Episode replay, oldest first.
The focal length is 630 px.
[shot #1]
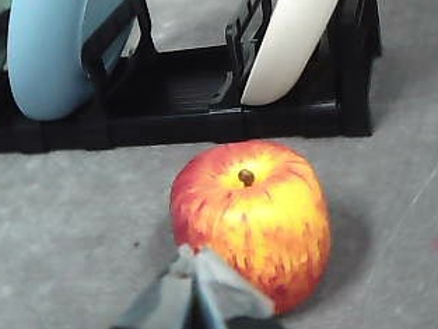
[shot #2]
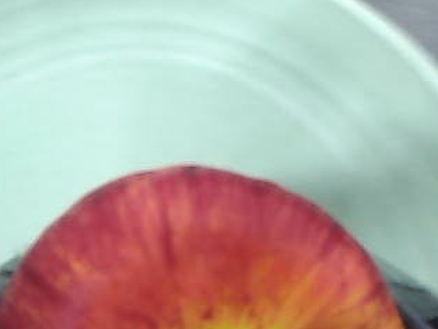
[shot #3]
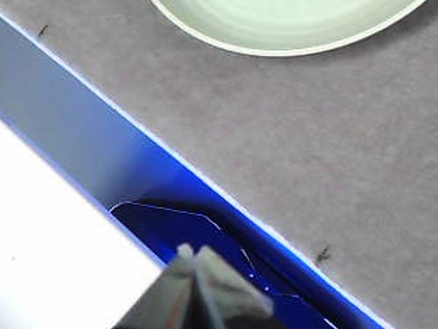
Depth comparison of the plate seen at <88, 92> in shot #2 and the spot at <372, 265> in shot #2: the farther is the plate seen at <88, 92> in shot #2.
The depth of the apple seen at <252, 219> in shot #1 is 249 millimetres.
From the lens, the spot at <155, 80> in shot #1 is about 504 millimetres away.
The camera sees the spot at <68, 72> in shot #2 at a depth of 188 millimetres.
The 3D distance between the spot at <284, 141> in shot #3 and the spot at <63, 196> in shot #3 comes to 132 millimetres.
